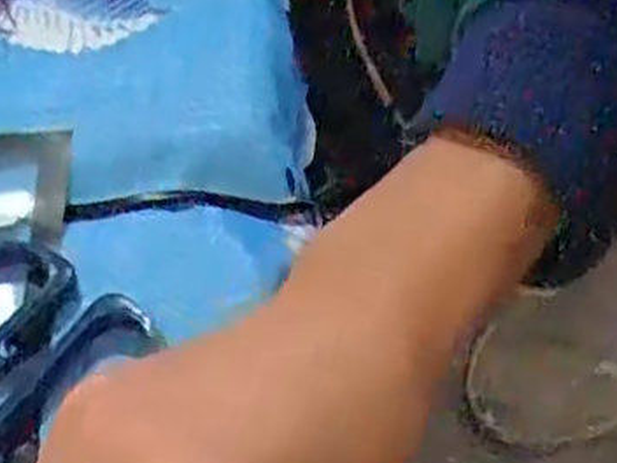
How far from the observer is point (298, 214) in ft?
1.08

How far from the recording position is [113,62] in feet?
1.19

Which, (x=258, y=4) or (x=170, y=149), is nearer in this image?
(x=170, y=149)

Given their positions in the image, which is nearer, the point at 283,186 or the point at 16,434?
the point at 16,434

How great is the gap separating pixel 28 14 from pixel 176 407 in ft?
0.75

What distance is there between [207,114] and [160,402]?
0.15 m

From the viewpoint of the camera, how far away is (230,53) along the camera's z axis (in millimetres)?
364

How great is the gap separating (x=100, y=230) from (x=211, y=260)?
0.123 ft

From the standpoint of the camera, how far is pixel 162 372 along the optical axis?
220 mm

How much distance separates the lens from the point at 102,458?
19.4 centimetres

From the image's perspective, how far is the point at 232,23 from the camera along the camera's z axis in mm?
377

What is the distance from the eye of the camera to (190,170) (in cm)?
33.0

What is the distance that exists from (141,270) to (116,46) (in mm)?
105

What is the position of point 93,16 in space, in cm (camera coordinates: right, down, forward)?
(-8.3, -8.3, 37.8)

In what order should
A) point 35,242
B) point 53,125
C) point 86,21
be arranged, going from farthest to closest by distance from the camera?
point 86,21 → point 53,125 → point 35,242

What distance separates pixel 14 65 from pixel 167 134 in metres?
0.07

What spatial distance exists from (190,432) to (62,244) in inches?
5.05

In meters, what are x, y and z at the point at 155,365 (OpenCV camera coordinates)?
(-0.035, 0.030, 0.224)

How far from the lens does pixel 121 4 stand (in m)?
0.38

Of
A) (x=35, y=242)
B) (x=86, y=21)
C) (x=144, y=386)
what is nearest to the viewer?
(x=144, y=386)

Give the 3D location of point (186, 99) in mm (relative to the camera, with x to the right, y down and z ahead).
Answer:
(-43, -47, 349)

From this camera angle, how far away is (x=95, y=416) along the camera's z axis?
0.20m

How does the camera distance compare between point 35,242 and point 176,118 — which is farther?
point 176,118
